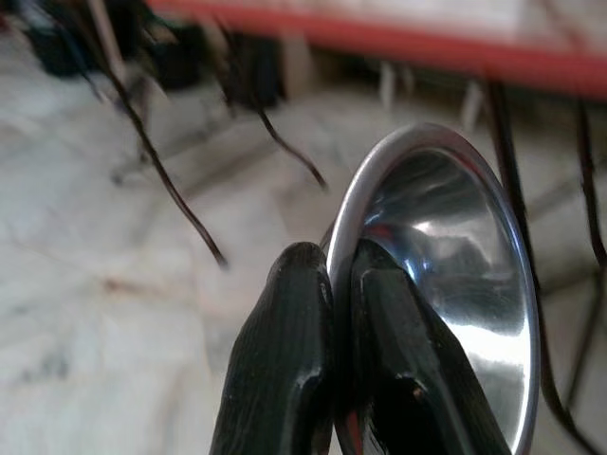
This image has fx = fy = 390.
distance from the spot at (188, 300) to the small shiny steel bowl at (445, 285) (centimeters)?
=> 93.3cm
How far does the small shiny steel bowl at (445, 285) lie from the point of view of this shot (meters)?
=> 0.162m
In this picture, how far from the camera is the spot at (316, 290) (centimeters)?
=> 6.8cm
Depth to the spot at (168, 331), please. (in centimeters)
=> 93.7cm
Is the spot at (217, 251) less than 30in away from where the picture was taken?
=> no
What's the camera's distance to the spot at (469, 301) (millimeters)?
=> 161mm
